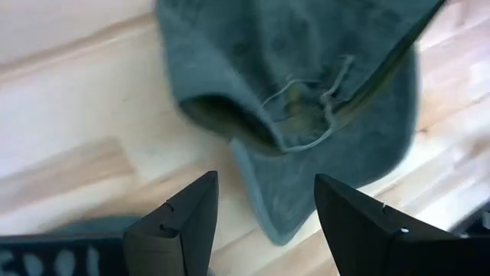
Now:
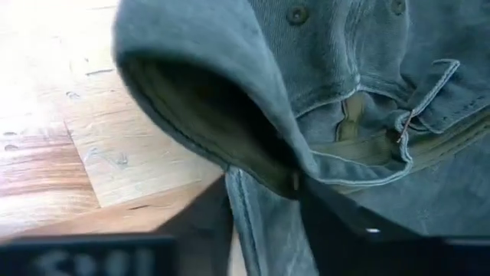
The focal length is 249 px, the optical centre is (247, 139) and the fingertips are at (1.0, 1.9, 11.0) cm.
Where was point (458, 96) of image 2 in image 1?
[353, 76]
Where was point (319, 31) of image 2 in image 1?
[257, 55]
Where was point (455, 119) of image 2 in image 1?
[354, 90]
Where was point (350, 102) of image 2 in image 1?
[289, 91]
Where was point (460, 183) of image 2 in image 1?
[370, 128]
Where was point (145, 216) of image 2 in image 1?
[169, 185]
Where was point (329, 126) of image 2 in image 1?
[280, 109]
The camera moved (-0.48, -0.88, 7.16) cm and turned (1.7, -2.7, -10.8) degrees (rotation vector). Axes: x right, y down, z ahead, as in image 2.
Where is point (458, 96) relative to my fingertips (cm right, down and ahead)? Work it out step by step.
In image 1: (353, 76)
Lens distortion: small
With the camera's turn undone = (353, 76) rotated by (-1.7, 2.7, 10.8) degrees = (376, 105)
Disparity in x = 376 - 458 = -82 px
Pixels from centre = 376 - 247 = 129 px
Depth = (focal length * move right - pixels from centre * move ahead) / disparity = (249 * (-0.48) - 129 * 7.16) / (-82) = (-119.52 - 923.64) / (-82) = -1043.16 / (-82) = 12.7 cm
Right of the camera: about 10.9 cm
Down from the camera: about -2.3 cm
From the fingertips = (right, down, depth) - fingertips = (10.9, -2.3, 12.7) - (1.0, 1.9, 11.0) = (9.9, -4.2, 1.7) cm
Would the fingertips close on that exact spot? no
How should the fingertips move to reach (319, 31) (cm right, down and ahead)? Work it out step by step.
In image 1: (257, 55)
Lens distortion: small
With the camera's turn undone = (257, 55) rotated by (-1.7, 2.7, 10.8) degrees = (283, 67)
Disparity in x = 283 - 319 = -36 px
Pixels from centre = 283 - 247 = 36 px
Depth = (focal length * move right - pixels from centre * move ahead) / disparity = (249 * (-0.48) - 36 * 7.16) / (-36) = (-119.52 - 257.76) / (-36) = -377.28 / (-36) = 10.5 cm
Right of the camera = (x - centre x) * depth / focal length = (319 - 247) * 10.5 / 249 = 3.0 cm
Down from the camera = (y - centre y) * depth / focal length = (31 - 139) * 10.5 / 249 = -4.6 cm
From the fingertips = (right, down, depth) - fingertips = (3.0, -4.6, 10.5) - (1.0, 1.9, 11.0) = (2.0, -6.5, -0.5) cm
Would the fingertips close on that exact spot? no
